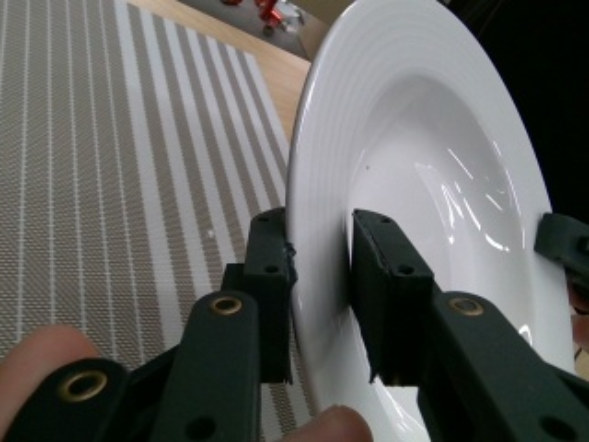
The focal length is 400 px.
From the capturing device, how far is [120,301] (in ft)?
0.651

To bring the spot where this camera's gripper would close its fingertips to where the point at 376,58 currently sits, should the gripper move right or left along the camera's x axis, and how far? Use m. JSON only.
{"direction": "right", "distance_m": 0.020}

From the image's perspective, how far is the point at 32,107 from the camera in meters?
0.228

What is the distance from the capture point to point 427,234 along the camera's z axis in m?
0.188

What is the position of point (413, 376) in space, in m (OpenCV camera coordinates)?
(0.025, 0.032, 0.083)

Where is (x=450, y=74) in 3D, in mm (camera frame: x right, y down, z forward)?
(70, -66, 180)

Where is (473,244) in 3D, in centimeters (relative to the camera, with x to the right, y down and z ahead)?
(9.2, 1.2, 20.7)

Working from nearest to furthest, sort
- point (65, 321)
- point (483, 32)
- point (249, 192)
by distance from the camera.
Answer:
point (65, 321), point (249, 192), point (483, 32)

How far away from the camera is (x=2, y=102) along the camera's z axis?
21.8cm

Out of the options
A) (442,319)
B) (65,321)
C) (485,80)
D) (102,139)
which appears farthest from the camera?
(102,139)

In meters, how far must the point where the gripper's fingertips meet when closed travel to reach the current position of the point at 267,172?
0.229

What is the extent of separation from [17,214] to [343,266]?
0.171m

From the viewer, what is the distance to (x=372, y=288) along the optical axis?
86 millimetres

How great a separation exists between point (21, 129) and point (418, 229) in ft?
0.713

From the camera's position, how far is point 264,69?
0.434 metres

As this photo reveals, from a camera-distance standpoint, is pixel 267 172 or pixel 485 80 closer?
pixel 485 80

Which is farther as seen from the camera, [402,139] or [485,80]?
[485,80]

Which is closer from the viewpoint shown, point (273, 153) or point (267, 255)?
point (267, 255)

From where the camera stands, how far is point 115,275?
204 mm

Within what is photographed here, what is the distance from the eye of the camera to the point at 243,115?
14.18 inches

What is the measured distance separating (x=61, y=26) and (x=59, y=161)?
0.411 ft

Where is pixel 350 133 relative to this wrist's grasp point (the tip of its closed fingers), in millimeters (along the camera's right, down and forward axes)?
(9, -33, 4)

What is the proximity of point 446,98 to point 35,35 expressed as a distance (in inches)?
10.32

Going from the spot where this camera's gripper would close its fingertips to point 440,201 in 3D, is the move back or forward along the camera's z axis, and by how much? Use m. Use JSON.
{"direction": "forward", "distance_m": 0.085}

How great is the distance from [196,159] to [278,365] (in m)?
0.233

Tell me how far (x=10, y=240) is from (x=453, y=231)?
0.213 metres

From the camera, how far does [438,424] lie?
7.1cm
